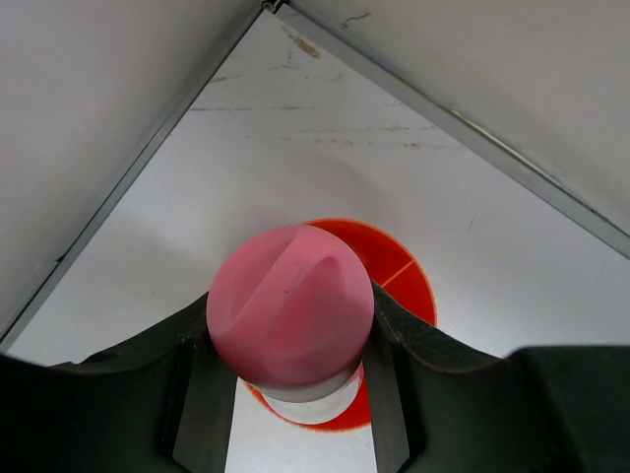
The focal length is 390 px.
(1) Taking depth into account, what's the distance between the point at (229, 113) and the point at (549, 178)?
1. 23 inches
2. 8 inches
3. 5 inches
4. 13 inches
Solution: 4.
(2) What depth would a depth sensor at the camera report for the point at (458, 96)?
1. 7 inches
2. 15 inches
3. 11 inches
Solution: 2.
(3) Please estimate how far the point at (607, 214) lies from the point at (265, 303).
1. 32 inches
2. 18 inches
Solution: 2.
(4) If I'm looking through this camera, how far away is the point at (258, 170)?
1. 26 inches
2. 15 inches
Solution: 2.
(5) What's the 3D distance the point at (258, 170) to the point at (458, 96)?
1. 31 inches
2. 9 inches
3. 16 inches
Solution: 2.
